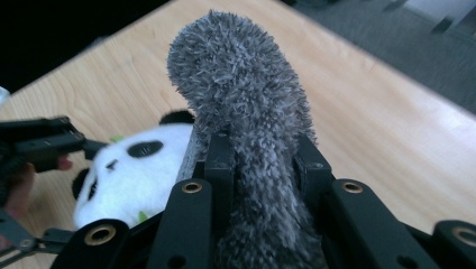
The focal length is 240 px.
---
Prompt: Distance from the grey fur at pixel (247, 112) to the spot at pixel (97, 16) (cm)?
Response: Close to 58.0 cm.

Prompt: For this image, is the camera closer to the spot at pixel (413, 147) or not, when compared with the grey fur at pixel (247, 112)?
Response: no

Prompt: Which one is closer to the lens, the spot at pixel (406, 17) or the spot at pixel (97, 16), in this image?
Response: That would be the spot at pixel (97, 16).

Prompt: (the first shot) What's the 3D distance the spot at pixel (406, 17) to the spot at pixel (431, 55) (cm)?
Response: Straight line: 26.7 cm.

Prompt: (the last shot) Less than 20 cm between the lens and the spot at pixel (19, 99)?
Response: no

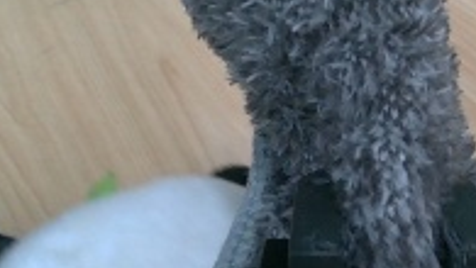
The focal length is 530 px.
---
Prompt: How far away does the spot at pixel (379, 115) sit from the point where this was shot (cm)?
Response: About 8.7 cm.

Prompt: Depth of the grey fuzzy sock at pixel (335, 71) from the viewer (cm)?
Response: The grey fuzzy sock at pixel (335, 71) sits about 9.2 cm away.

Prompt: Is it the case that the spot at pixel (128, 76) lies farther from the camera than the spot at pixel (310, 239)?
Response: yes

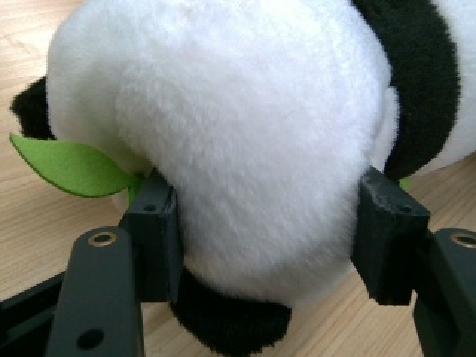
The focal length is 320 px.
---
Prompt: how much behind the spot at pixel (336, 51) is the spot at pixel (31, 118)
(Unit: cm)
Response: Around 2.6 cm deeper.

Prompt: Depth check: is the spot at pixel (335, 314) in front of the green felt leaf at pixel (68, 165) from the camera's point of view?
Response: no

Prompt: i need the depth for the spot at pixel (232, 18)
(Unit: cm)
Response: Roughly 10.0 cm from the viewpoint.

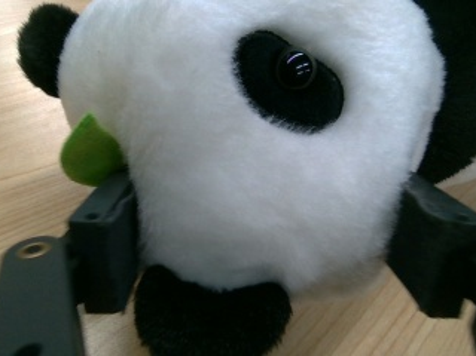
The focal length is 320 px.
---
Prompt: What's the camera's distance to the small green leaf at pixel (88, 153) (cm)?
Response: Roughly 8.6 cm from the viewpoint.

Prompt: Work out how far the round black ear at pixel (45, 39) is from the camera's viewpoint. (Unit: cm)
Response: Approximately 10.9 cm.

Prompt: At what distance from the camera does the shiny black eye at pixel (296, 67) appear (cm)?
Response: About 7.5 cm from the camera.

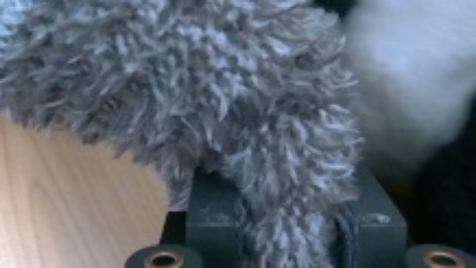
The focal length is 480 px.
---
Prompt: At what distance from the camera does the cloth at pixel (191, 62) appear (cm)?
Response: 8.3 cm from the camera.

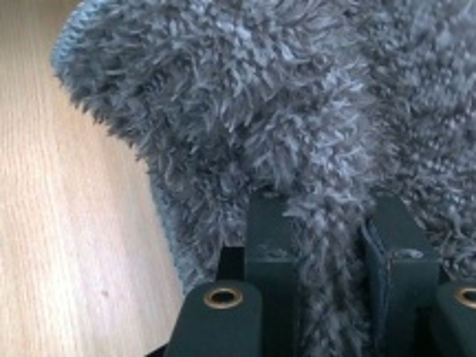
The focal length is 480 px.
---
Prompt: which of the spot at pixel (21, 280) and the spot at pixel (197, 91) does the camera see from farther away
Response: It would be the spot at pixel (21, 280).

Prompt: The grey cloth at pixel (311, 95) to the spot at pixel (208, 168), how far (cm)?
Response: Looks like 2.8 cm.

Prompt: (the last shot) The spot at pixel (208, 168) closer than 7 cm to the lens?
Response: no

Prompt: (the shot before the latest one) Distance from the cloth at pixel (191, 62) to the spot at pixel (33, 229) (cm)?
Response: They're about 12.6 cm apart.

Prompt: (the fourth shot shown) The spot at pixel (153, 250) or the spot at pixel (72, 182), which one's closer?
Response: It looks like the spot at pixel (153, 250) is nearer.

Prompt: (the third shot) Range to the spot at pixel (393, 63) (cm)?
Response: Roughly 11.6 cm.

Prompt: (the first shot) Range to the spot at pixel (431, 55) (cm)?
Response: Depth: 111.0 cm.

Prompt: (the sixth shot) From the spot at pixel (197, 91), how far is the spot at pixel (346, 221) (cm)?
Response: Around 4.2 cm.

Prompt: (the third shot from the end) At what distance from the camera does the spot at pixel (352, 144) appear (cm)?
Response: It's 7.8 cm away.

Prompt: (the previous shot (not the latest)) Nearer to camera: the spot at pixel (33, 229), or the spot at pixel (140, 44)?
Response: Closer: the spot at pixel (140, 44)

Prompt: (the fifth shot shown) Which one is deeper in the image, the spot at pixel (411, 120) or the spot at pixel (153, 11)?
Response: The spot at pixel (411, 120), by depth.

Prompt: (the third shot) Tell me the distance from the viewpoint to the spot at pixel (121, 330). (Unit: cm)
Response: It's about 4.9 cm away.

